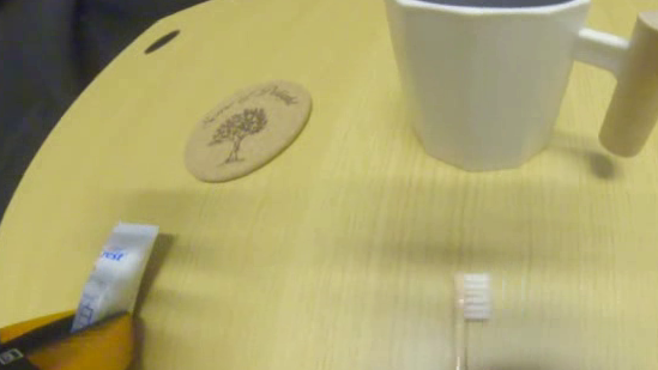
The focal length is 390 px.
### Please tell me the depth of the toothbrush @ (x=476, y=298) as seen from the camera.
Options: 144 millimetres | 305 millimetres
144 millimetres

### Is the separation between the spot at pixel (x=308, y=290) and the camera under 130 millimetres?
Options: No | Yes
No

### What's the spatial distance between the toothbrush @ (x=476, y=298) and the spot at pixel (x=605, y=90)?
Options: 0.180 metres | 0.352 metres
0.180 metres

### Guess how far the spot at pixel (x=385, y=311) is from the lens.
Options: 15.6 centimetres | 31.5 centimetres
15.6 centimetres

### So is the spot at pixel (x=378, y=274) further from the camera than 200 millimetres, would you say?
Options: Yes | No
No

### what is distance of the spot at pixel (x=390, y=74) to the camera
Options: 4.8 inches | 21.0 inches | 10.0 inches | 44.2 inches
10.0 inches

